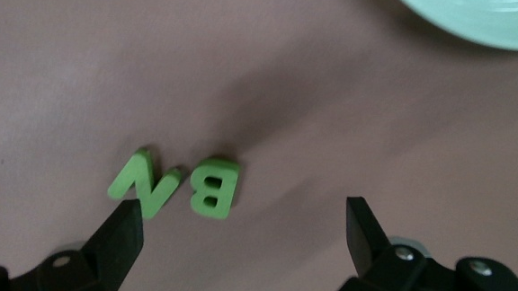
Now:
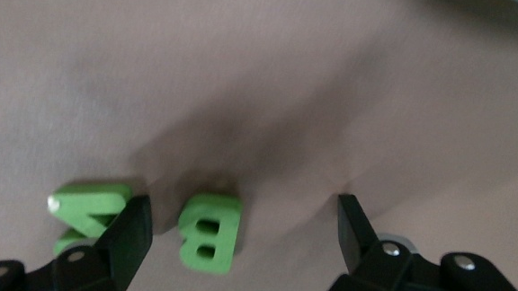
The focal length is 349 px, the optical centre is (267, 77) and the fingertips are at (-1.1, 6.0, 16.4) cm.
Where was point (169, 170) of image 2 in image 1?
[186, 138]
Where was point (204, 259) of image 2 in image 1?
[209, 206]
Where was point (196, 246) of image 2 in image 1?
[203, 197]
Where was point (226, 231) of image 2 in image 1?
[227, 186]
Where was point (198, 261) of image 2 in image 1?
[204, 208]
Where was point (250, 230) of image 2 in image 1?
[246, 186]
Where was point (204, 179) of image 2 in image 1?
[213, 146]
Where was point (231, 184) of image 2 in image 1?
[233, 151]
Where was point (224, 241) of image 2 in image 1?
[224, 194]
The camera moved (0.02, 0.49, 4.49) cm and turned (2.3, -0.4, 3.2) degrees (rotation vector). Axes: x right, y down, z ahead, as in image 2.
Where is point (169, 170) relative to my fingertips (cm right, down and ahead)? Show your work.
Match in image 1: (186, 138)
Lens distortion: small
Corrected for the turn = (186, 138) rotated by (-2.3, 0.4, -3.2) degrees = (192, 157)
Parallax in x = 192 - 169 = 23 px
Pixels from centre = 192 - 267 = -75 px
Depth = (focal length · move right - pixels from centre · move ahead) / parallax = (349 · 0.02 - (-75) · 4.49) / 23 = (6.98 - (-336.75)) / 23 = 343.73 / 23 = 14.9 cm
Right of the camera = (x - centre x) · depth / focal length = (169 - 267) · 14.9 / 349 = -4.2 cm
Down from the camera = (y - centre y) · depth / focal length = (170 - 77) · 14.9 / 349 = 4.0 cm
Offset = (right, down, depth) - fingertips = (-4.2, 4.0, 14.9) - (-1.1, 6.0, 16.4) = (-3.1, -2.0, -1.5) cm
Is that point where the fingertips would close? no
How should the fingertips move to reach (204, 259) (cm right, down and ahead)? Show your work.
Match in image 1: (209, 206)
Lens distortion: small
Corrected for the turn = (209, 206) rotated by (-2.3, 0.4, -3.2) degrees = (218, 225)
Parallax in y = 225 - 259 = -34 px
Pixels from centre = 225 - 77 = 148 px
Depth = (focal length · move down - pixels from centre · move ahead) / parallax = (349 · 0.49 - 148 · 4.49) / (-34) = (171.01 - 664.52) / (-34) = -493.51 / (-34) = 14.5 cm
Right of the camera = (x - centre x) · depth / focal length = (204 - 267) · 14.5 / 349 = -2.6 cm
Down from the camera = (y - centre y) · depth / focal length = (259 - 77) · 14.5 / 349 = 7.6 cm
Offset = (right, down, depth) - fingertips = (-2.6, 7.6, 14.5) - (-1.1, 6.0, 16.4) = (-1.5, 1.6, -1.9) cm
Is that point where the fingertips would close? maybe
